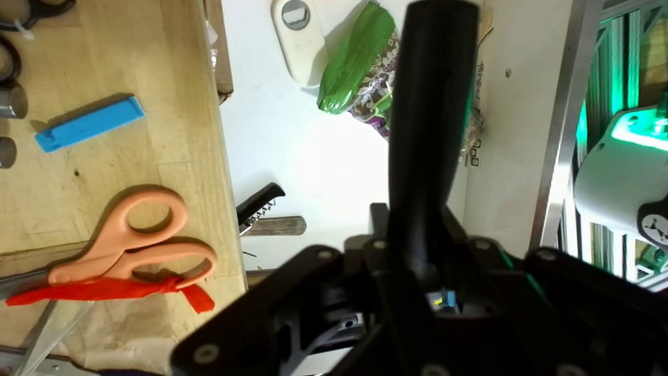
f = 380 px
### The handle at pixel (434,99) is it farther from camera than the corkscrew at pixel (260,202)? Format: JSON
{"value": false}

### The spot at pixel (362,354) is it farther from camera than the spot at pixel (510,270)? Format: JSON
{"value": false}

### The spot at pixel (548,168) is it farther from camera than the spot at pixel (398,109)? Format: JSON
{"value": true}

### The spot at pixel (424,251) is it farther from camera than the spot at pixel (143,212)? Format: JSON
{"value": false}

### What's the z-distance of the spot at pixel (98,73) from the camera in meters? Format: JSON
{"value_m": 0.239}

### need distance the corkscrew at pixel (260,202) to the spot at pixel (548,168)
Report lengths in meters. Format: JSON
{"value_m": 0.336}

